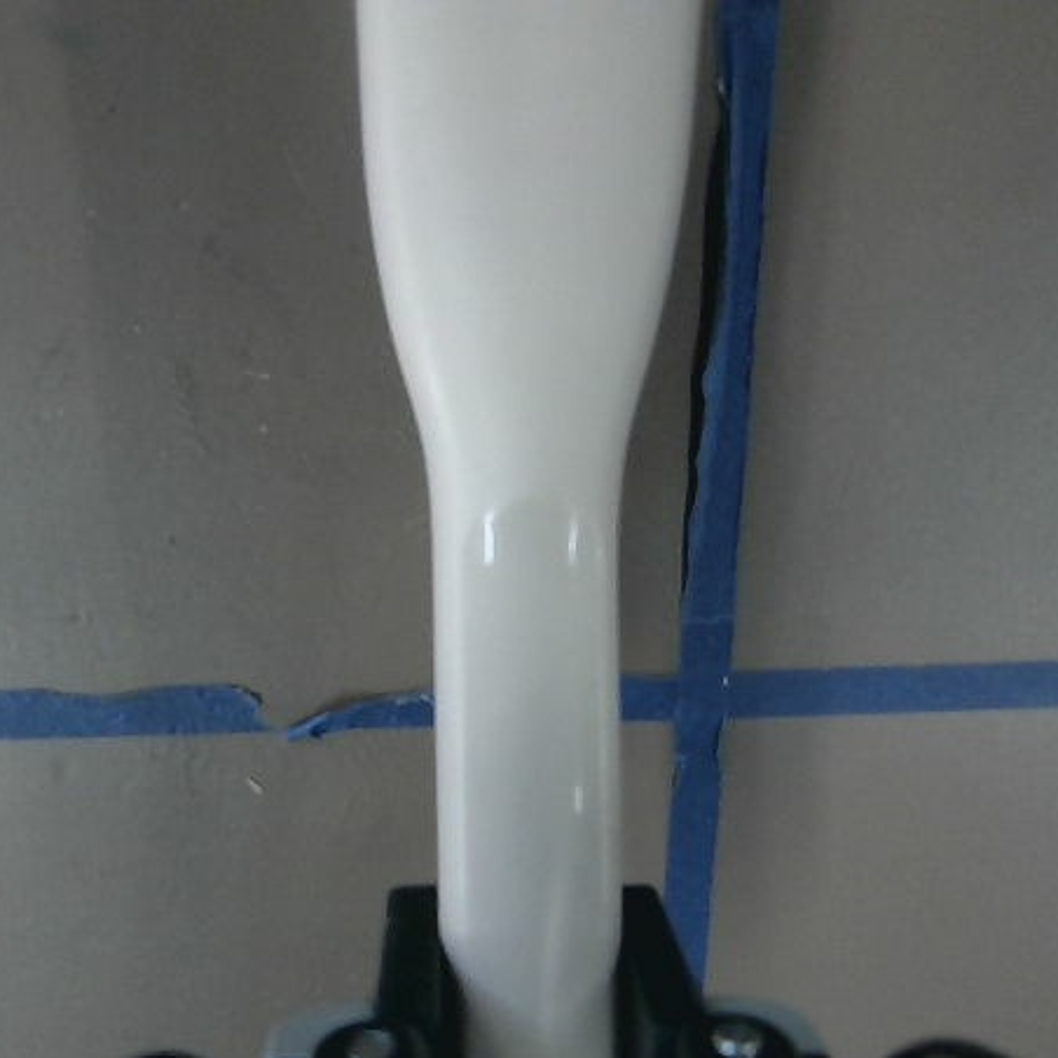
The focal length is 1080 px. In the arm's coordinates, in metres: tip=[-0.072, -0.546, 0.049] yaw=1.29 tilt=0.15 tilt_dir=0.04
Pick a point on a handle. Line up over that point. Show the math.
Handle: at (532, 469)
Where the gripper would land: (524, 961)
Error right in the image ≈ -0.001 m
Error up in the image ≈ 0.076 m
Image right, in the arm's axes = (cos(yaw), sin(yaw)) = (cos(1.29), sin(1.29)) = (0.277, 0.961)
Image up, in the arm's axes = (-sin(yaw), cos(yaw)) = (-0.961, 0.277)
Move = error right × image right + error up × image up = -0.001 × (0.277, 0.961) + 0.076 × (-0.961, 0.277) = (-0.073, 0.020) m
Goal = tip + move = (-0.072, -0.546) + (-0.073, 0.020) = (-0.145, -0.526) m
Length of the move = √((-0.073)² + 0.020²) = 0.076 m
Lined up to begin with (within 0.02 m)? 0.076 ≥ 0.02, so no
